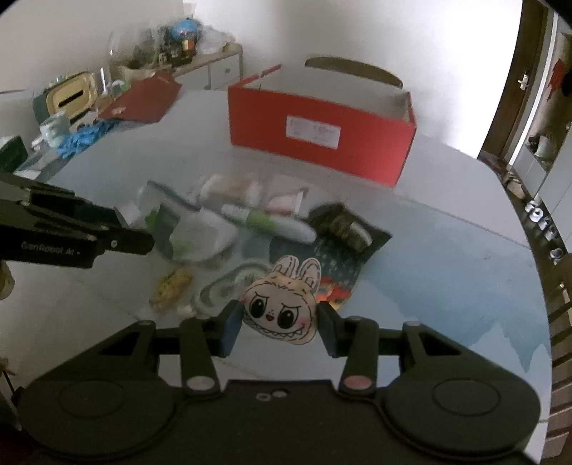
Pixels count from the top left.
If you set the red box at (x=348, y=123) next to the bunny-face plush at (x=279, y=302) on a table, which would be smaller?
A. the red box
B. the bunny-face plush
B. the bunny-face plush
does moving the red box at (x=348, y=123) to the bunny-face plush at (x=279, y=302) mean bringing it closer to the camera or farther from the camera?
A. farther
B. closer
B. closer
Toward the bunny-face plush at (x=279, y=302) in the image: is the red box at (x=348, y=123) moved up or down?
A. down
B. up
A. down
